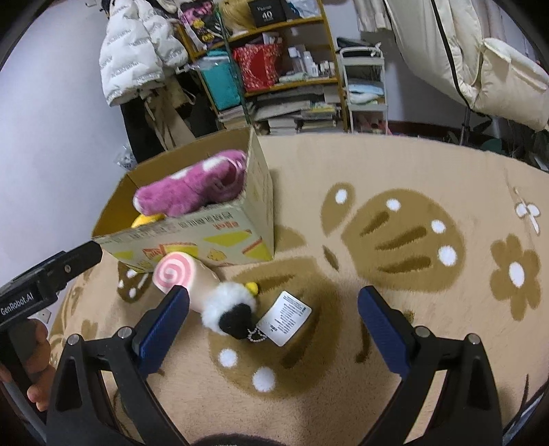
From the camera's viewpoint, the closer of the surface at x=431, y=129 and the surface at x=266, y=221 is the surface at x=266, y=221.
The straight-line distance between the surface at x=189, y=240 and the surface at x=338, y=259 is 0.170 metres.
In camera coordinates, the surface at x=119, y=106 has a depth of 0.921 metres.
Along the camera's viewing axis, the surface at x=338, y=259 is 0.235 metres out.
